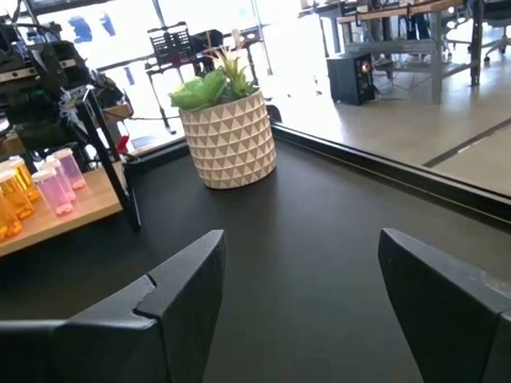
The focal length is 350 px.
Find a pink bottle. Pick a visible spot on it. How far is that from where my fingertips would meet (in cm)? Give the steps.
Where the fingertips would meet: at (311, 248), depth ≈ 10.9 cm
Pink bottle: at (44, 177), depth ≈ 43.8 cm
Forward = object depth − fingertip depth = 43.8 − 10.9 = 32.9 cm
Right of the fingertips ≈ -30.9 cm
Down from the fingertips ≈ -3.5 cm
Total distance = √(forward² + right² + down²) = √(32.9² + (-30.9)² + (-3.5)²) = 45.3 cm
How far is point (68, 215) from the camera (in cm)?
45.7
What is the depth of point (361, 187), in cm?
44.5
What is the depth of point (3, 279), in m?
0.44
